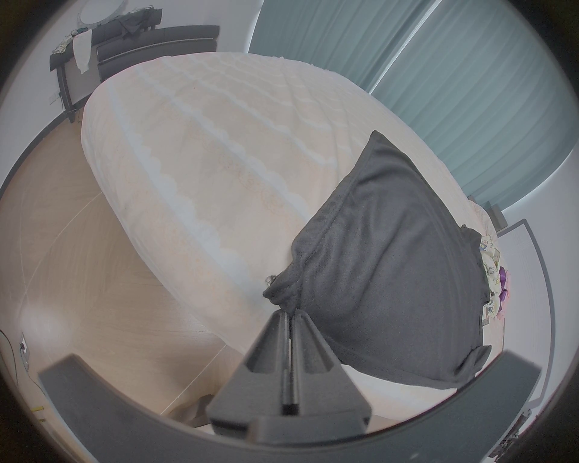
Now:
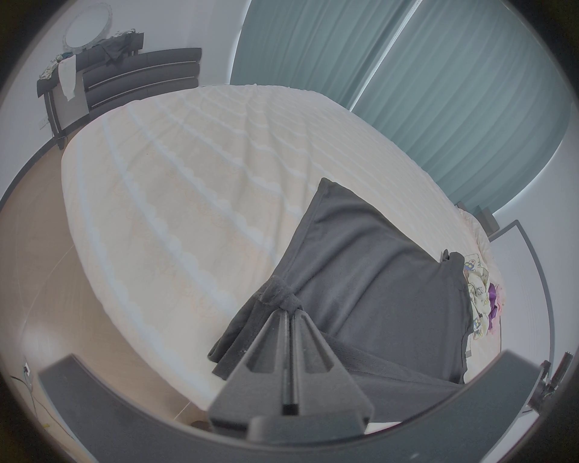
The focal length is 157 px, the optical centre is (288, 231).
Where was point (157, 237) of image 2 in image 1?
[216, 142]
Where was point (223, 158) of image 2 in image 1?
[273, 100]
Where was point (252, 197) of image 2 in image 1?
[307, 132]
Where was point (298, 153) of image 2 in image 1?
[337, 112]
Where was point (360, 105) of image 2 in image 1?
[379, 91]
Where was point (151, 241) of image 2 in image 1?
[210, 144]
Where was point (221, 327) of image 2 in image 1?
[296, 231]
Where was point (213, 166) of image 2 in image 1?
[265, 104]
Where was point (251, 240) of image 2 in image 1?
[314, 161]
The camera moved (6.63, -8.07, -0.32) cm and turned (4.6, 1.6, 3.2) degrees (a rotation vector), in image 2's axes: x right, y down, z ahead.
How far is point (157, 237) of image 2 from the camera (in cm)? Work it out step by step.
In image 1: (216, 142)
Lens distortion: too large to triangulate
Depth ≈ 14.4 cm
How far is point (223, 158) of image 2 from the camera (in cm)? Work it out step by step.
In image 1: (273, 100)
Lens distortion: too large to triangulate
Depth ≈ 24.1 cm
